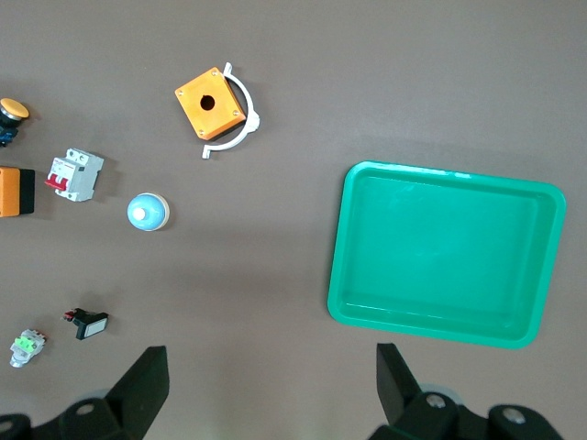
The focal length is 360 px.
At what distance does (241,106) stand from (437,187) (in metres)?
0.34

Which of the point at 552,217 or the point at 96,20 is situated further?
the point at 96,20

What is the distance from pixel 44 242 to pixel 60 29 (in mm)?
359

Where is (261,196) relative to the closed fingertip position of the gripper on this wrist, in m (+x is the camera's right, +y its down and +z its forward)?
(-0.045, -0.101, 0.422)

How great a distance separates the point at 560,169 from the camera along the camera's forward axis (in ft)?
1.79

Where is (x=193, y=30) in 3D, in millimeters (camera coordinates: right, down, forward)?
(-161, -303, 559)

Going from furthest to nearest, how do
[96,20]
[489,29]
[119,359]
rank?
[119,359] > [96,20] > [489,29]

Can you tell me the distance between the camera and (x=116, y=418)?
0.11 metres

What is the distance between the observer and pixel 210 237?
1.970 feet

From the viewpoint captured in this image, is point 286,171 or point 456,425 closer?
point 456,425

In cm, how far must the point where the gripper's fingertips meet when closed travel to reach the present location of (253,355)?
49.4

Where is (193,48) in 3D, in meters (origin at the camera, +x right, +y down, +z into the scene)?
(-0.162, -0.277, 0.562)

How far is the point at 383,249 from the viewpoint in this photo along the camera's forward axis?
1.908ft

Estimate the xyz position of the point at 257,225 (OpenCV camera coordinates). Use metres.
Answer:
(-0.064, 0.006, 0.592)

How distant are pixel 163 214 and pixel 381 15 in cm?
46.2

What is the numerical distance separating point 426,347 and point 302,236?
28.4 centimetres

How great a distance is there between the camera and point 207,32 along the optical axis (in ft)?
1.83

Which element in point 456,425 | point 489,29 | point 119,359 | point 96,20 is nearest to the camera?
point 456,425

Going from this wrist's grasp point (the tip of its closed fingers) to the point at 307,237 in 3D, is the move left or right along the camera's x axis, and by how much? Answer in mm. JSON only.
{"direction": "right", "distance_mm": 31}

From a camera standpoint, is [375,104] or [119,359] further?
[119,359]

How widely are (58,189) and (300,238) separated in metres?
0.38

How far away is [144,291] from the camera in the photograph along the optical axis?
62.1 centimetres

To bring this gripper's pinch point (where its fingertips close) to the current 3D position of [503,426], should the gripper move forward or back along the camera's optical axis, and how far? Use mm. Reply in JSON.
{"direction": "back", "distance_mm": 72}

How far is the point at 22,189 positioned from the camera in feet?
1.92

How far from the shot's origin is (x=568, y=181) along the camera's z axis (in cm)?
54.8

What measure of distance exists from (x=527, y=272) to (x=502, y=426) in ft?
1.87

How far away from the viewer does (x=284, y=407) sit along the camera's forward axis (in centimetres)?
63.0
